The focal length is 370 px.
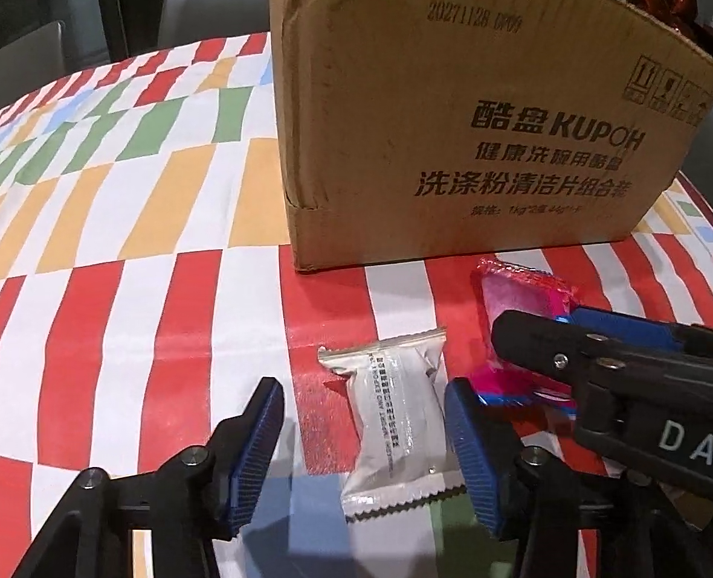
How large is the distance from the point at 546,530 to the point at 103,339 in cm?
19.0

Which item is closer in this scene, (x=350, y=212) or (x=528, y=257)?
(x=350, y=212)

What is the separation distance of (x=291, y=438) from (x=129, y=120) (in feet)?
1.07

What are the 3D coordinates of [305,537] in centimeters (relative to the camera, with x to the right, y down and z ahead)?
(-1.9, 9.0, 11.2)

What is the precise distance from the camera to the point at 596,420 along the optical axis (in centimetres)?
6.0

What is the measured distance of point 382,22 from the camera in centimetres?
8.7

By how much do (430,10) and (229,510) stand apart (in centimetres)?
13.8

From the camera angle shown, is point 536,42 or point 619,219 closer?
point 536,42

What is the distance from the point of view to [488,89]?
11.0cm

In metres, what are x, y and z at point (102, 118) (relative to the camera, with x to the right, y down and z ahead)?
(-0.264, -0.177, 0.289)

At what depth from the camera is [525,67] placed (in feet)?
0.34

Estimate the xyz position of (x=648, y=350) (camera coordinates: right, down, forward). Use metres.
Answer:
(0.071, 0.015, 0.069)

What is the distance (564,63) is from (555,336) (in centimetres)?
9.8

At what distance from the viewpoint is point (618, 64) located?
9.9cm

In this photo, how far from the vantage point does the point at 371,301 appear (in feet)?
0.57

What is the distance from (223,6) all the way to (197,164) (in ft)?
1.56

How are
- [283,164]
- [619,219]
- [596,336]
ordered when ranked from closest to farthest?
[596,336] < [283,164] < [619,219]

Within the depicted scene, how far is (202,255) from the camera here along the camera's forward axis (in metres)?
0.19

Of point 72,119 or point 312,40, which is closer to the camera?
point 312,40

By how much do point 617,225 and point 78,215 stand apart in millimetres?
364

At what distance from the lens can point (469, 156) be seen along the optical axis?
136 mm

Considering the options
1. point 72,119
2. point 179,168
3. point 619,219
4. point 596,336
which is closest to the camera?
point 596,336

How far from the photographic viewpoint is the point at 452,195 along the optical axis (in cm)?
15.4
